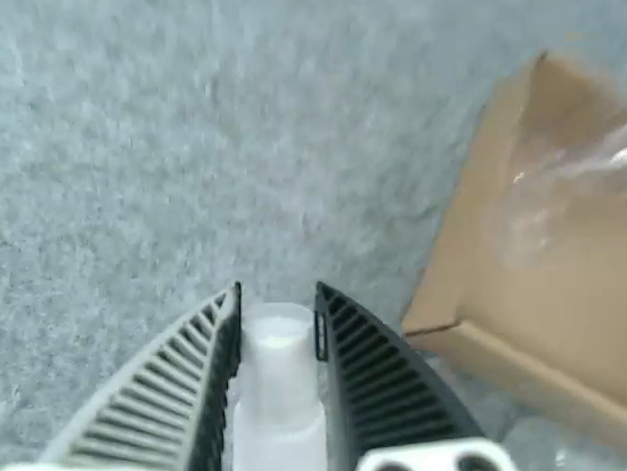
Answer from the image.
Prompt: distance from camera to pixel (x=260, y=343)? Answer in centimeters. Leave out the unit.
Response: 12

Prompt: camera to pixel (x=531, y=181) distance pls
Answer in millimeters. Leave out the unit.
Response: 306

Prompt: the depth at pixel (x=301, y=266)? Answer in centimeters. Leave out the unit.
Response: 26

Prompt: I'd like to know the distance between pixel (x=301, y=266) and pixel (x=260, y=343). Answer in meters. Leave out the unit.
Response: 0.14

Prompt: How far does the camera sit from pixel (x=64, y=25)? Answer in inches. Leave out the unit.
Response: 11

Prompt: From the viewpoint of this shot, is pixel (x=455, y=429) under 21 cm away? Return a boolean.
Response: true

